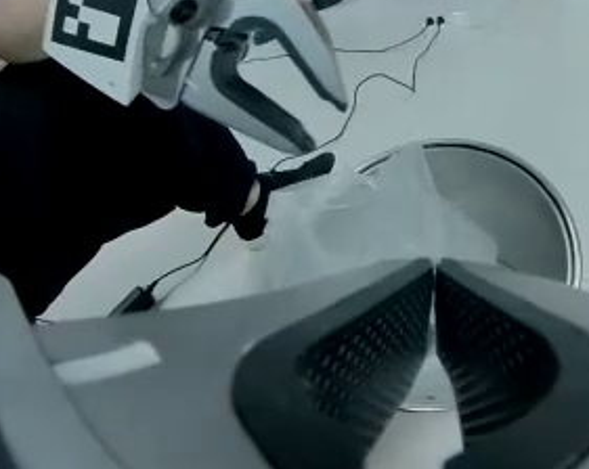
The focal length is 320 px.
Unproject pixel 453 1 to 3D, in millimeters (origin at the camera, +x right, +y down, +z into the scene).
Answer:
(638, -1007, 1004)

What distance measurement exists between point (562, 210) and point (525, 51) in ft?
2.725

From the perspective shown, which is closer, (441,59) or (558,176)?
(558,176)

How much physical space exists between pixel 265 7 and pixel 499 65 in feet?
2.801

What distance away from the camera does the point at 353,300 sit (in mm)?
92

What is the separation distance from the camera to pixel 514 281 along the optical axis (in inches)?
3.27

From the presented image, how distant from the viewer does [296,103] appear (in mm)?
1061

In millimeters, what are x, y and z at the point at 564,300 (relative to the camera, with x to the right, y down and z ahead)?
(65, 24, 66)

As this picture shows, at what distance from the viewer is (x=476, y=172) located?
293mm

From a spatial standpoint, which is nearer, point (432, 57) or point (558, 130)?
point (558, 130)

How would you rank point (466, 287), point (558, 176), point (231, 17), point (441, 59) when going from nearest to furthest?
point (466, 287)
point (231, 17)
point (558, 176)
point (441, 59)

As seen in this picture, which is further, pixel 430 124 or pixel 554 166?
pixel 430 124

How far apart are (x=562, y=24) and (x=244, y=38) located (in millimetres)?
1138

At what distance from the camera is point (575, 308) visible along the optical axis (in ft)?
0.200

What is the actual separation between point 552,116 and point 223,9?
2.406 ft

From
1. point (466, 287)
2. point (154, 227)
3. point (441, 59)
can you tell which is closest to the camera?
point (466, 287)

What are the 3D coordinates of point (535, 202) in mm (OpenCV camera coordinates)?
(212, -14, 235)

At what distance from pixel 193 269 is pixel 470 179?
0.714 meters

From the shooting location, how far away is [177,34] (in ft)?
0.600

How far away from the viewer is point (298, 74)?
1185 millimetres

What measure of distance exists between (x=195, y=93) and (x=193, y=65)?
19mm

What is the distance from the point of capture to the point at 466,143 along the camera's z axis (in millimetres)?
287

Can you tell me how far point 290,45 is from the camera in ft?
0.607
